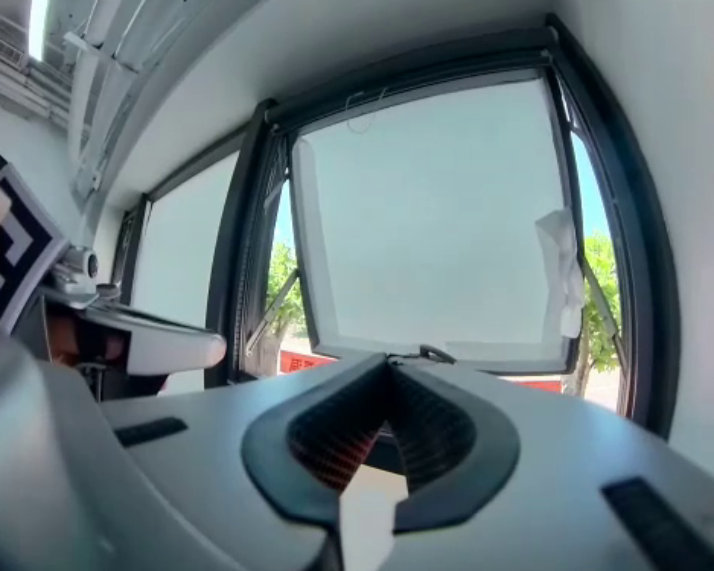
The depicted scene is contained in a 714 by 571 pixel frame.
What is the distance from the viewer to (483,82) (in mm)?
373

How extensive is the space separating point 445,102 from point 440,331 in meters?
0.62

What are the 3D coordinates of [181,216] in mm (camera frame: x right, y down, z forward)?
(-1017, -347, 1138)

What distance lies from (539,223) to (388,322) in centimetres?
48.9

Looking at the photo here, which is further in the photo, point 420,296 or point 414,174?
point 420,296

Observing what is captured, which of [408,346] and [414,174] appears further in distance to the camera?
[408,346]

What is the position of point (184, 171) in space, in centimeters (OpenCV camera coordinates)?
(-97.7, -57.9, 103.6)

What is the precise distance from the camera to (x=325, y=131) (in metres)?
0.63

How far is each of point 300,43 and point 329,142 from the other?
0.30m

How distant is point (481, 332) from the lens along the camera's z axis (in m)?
0.56

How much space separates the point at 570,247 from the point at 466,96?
451 mm

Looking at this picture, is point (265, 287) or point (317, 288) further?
point (317, 288)

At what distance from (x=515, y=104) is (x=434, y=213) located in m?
0.36

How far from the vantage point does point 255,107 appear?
649 millimetres

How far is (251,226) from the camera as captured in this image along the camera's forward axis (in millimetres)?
599

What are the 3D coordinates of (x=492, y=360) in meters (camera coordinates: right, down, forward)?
(0.360, 0.216, 0.565)

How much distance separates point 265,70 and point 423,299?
2.728ft

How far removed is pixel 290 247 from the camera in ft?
2.48

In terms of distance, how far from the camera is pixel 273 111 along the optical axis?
574 mm

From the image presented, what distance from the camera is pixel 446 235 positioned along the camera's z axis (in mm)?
546

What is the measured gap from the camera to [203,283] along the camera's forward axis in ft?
3.12
